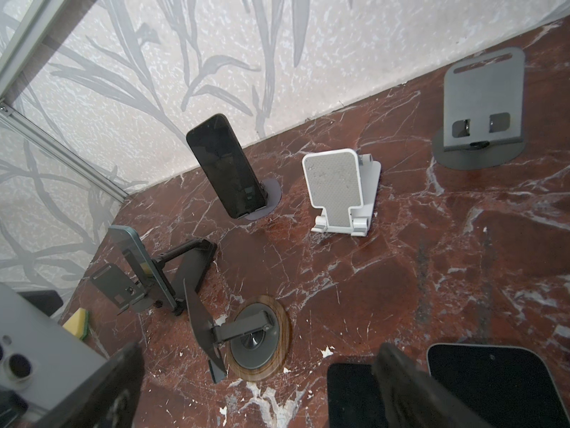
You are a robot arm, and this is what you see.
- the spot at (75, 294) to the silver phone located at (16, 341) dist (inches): 24.5
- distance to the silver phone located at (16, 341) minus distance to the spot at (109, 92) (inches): -15.8
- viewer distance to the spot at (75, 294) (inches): 22.8
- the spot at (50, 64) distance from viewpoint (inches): 18.8
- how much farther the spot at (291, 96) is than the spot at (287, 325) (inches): 8.7
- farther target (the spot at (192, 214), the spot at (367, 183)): spot at (192, 214)
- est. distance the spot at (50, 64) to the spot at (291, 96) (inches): 21.3
